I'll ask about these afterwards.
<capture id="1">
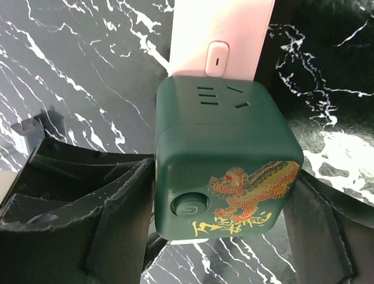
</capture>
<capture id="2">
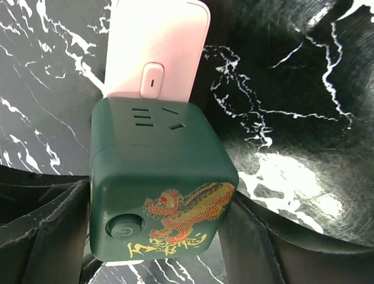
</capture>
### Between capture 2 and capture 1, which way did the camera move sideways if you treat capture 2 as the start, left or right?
Left.

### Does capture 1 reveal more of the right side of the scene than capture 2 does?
No.

